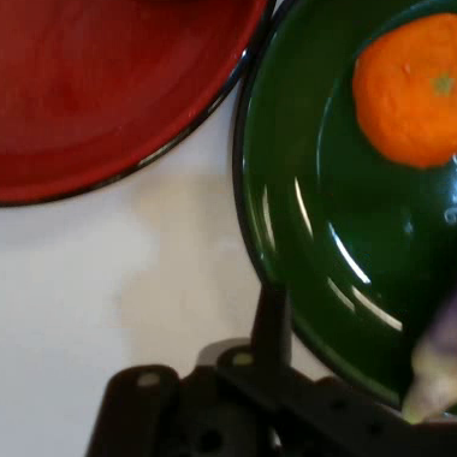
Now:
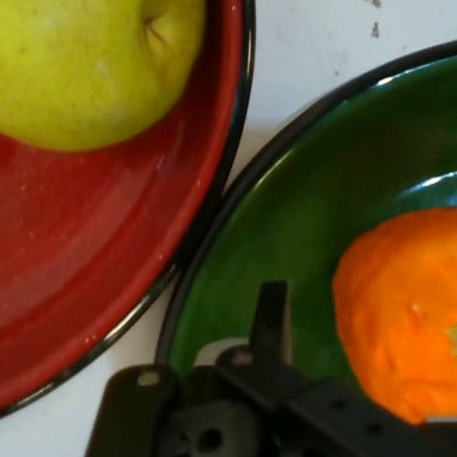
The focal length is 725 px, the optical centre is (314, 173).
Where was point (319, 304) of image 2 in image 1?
[343, 101]
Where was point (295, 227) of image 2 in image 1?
[323, 43]
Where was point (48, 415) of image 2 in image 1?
[157, 190]
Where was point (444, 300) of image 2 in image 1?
[426, 61]
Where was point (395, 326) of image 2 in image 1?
[394, 81]
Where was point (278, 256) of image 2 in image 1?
[312, 65]
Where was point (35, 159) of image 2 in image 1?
[137, 10]
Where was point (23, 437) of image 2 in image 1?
[140, 206]
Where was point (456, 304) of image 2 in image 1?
[434, 64]
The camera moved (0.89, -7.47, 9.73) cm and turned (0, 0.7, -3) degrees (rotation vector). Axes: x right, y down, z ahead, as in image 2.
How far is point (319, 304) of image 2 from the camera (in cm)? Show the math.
In image 1: (343, 101)
Lens distortion: small
Corrected for the turn = (343, 101) rotated by (0, -0.7, 3) degrees = (338, 102)
Shift in y = 102 - 304 = -202 px
Pixels from centre = 102 - 173 = -71 px
Depth = (focal length * move down - pixels from centre * move ahead) / shift = (725 * (-7.47) - (-71) * 9.73) / (-202) = (-5415.75 - (-690.83)) / (-202) = -4724.92 / (-202) = 23.4 cm
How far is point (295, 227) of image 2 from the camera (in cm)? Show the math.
In image 1: (323, 43)
Lens distortion: small
Corrected for the turn = (323, 43) rotated by (0, -0.7, 3) degrees = (321, 43)
Shift in y = 43 - 227 = -184 px
Pixels from centre = 43 - 173 = -130 px
Depth = (focal length * move down - pixels from centre * move ahead) / shift = (725 * (-7.47) - (-130) * 9.73) / (-184) = (-5415.75 - (-1264.9)) / (-184) = -4150.85 / (-184) = 22.6 cm
